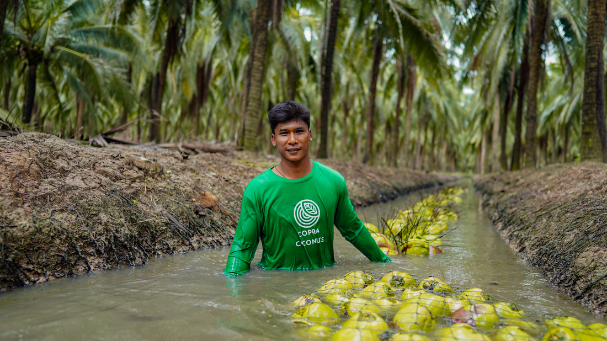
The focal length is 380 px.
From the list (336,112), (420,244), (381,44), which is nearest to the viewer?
(420,244)

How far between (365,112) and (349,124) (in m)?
14.4

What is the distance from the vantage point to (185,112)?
30.5 metres

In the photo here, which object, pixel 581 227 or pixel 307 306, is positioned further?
pixel 581 227

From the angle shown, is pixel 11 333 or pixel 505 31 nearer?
pixel 11 333

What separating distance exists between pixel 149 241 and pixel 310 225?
168cm

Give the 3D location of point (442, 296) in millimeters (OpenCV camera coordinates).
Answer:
(866, 787, 2369)

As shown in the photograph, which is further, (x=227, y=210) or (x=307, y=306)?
(x=227, y=210)

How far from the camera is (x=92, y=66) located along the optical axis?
13094 mm

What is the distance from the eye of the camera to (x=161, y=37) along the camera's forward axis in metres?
16.5

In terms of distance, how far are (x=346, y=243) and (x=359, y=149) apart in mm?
24104

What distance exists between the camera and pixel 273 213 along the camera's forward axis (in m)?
3.04

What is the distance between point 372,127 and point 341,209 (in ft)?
51.2

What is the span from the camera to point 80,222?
10.2ft

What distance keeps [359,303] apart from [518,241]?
3.40 metres

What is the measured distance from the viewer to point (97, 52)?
16.5 metres

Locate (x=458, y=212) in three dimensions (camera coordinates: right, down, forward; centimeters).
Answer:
(343, 92, 838)

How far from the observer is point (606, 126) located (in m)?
9.75

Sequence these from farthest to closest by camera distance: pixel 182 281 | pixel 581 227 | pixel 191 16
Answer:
pixel 191 16, pixel 581 227, pixel 182 281

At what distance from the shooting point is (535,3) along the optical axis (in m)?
14.7

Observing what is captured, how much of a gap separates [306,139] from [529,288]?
2.12 m

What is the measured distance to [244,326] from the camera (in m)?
2.06

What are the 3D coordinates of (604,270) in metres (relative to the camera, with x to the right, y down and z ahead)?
(2.02, 0.67, 2.54)
